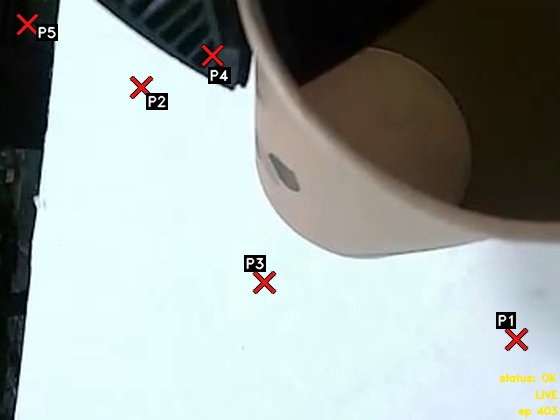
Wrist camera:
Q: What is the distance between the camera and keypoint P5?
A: 60.5 inches
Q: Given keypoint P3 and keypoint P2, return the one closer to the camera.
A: keypoint P3
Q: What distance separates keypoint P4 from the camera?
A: 4.7 inches
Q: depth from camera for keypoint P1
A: 7.9 inches
